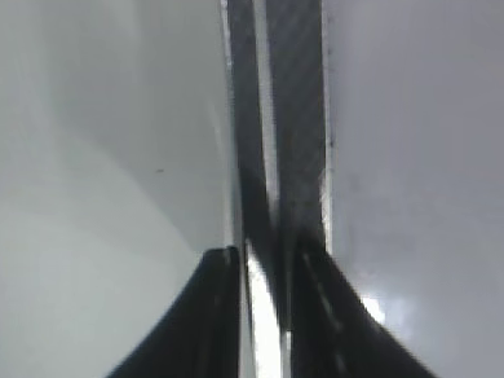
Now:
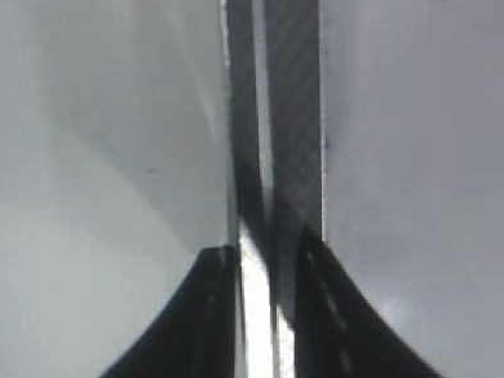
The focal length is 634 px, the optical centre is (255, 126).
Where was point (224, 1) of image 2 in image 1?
[224, 2]
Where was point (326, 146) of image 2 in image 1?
[331, 145]
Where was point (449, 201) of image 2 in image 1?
[454, 199]
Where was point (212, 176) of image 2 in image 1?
[216, 176]
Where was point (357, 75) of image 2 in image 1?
[359, 75]
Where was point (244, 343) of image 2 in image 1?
[251, 341]
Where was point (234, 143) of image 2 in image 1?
[238, 143]
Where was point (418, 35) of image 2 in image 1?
[420, 34]
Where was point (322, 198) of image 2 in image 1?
[326, 197]
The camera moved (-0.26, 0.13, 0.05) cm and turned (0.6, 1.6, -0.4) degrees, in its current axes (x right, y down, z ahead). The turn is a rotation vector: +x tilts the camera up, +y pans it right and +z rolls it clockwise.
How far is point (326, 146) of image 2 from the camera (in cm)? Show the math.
In image 1: (331, 145)
Lens distortion: small
With the camera's turn undone = (331, 145) rotated by (-0.6, -1.6, 0.4) degrees = (313, 152)
Parallax in x = 313 - 326 = -13 px
Pixels from centre = 313 - 255 = 58 px
Depth = (focal length × move right - pixels from centre × move ahead) / parallax = (634 × (-0.26) - 58 × 0.05) / (-13) = (-164.84 - 2.9) / (-13) = -167.74 / (-13) = 12.9 cm
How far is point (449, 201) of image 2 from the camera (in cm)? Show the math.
In image 1: (454, 199)
Lens distortion: small
With the camera's turn undone = (454, 199) rotated by (-0.6, -1.6, 0.4) degrees = (434, 206)
Parallax in x = 434 - 449 = -15 px
Pixels from centre = 434 - 255 = 179 px
Depth = (focal length × move right - pixels from centre × move ahead) / parallax = (634 × (-0.26) - 179 × 0.05) / (-15) = (-164.84 - 8.95) / (-15) = -173.79 / (-15) = 11.6 cm
